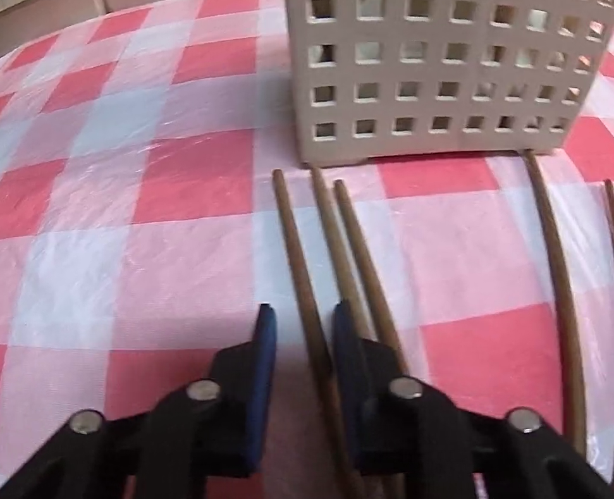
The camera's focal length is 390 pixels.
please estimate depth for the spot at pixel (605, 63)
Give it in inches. 9.6 inches
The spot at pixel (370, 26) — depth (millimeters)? 116 millimeters
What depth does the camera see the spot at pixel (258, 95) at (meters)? 0.211 meters
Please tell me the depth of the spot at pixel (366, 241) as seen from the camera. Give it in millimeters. 152 millimeters
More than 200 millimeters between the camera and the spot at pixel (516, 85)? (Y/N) N
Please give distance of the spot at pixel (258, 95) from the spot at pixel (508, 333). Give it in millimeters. 178 millimeters
